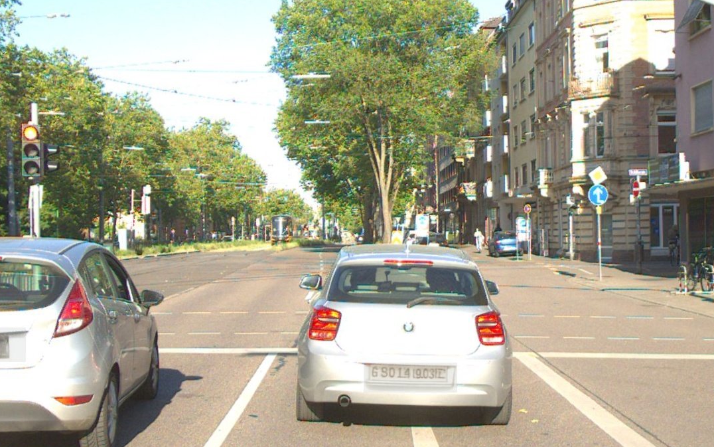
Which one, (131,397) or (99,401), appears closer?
(99,401)

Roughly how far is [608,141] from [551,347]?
38.8 metres

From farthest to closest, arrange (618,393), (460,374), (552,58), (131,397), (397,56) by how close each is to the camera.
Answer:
(397,56)
(552,58)
(618,393)
(131,397)
(460,374)

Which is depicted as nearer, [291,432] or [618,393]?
[291,432]

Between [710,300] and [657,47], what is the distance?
1216 inches

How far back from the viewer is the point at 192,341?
1487cm

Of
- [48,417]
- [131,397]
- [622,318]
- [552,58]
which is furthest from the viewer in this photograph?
[552,58]

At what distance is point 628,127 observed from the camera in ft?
171

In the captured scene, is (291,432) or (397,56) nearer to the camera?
(291,432)

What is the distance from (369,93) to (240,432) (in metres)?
57.9

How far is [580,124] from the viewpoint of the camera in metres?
53.0

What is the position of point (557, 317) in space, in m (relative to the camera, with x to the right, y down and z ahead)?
(3.71, 1.65, 19.68)

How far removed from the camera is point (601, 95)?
170 feet

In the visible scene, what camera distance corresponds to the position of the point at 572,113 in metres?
53.0

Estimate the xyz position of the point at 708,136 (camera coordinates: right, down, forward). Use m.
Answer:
(11.49, -2.70, 34.72)

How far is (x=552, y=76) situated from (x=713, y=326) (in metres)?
44.9

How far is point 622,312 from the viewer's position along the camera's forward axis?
21.1 metres

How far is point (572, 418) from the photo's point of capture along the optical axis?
9186 mm

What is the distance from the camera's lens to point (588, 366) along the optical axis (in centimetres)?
1254

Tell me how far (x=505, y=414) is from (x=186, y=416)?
2.65 meters

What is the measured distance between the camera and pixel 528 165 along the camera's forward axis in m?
70.5

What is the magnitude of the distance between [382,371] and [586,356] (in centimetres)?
618

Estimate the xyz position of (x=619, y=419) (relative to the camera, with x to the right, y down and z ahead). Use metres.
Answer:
(2.25, 1.60, 9.10)
